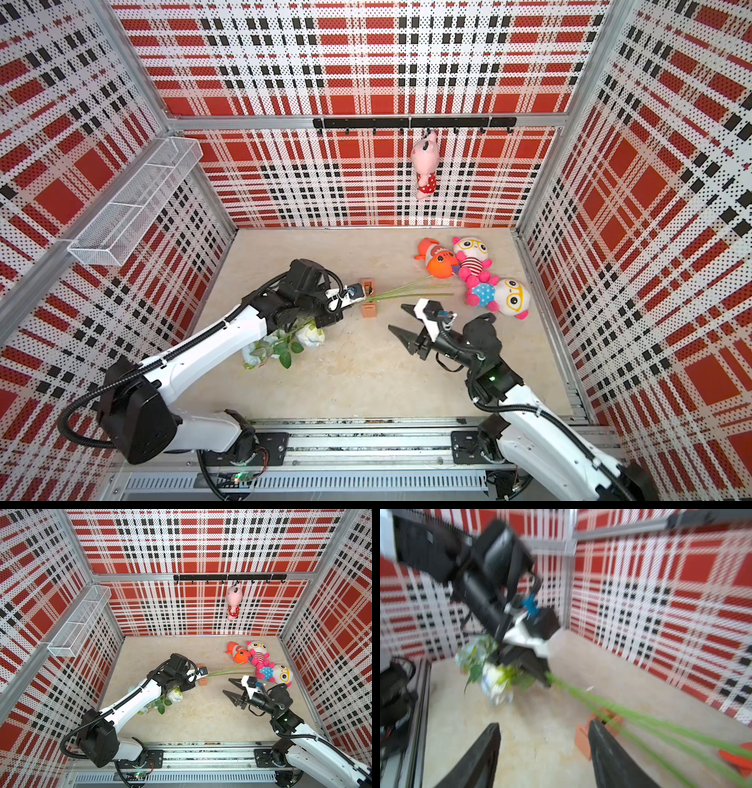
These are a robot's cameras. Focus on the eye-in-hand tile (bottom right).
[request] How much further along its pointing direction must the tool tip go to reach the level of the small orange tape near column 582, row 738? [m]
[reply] 0.153 m
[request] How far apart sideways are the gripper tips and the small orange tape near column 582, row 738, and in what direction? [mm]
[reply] 82 mm to the right
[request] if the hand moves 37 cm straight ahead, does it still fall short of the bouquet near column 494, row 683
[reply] no
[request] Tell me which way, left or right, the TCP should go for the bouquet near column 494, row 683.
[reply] left
